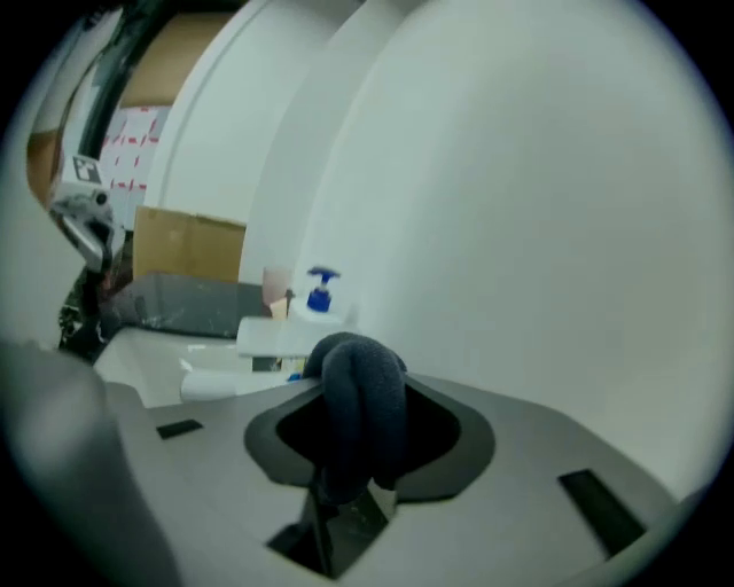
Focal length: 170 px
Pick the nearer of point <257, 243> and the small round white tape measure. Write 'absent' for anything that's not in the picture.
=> absent
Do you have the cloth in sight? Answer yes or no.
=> yes
